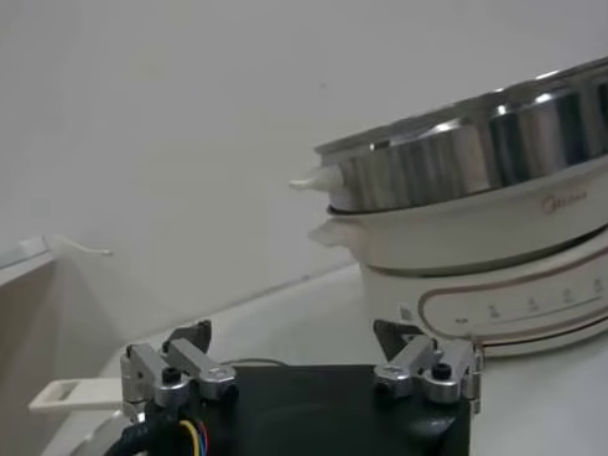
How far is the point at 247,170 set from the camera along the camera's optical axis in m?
0.734

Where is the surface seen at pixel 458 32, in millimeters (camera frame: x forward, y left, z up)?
(735, -266, 337)

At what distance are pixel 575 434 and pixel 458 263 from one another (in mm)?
137

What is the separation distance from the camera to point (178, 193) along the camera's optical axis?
0.725 meters

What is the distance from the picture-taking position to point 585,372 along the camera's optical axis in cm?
33.2

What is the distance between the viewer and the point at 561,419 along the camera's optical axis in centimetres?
29.7

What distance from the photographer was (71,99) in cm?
66.7

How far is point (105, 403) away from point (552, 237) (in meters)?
0.406

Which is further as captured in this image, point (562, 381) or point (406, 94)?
point (406, 94)

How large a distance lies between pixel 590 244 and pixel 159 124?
2.054 ft

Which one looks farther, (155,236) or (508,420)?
(155,236)

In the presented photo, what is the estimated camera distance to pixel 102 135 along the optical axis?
68.6cm

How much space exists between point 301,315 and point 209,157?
1.043ft

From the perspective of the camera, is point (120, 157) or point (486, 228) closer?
point (486, 228)

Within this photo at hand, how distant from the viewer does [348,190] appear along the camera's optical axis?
0.405 metres

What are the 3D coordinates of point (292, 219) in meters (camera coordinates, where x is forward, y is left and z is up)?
(0.767, 0.023, 0.015)

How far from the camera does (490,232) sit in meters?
0.335

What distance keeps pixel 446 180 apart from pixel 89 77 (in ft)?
2.026

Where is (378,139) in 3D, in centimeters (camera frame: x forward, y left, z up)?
(36.4, -6.4, 7.7)

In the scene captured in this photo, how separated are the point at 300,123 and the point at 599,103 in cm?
47.1

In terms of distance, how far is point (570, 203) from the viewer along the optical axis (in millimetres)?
328
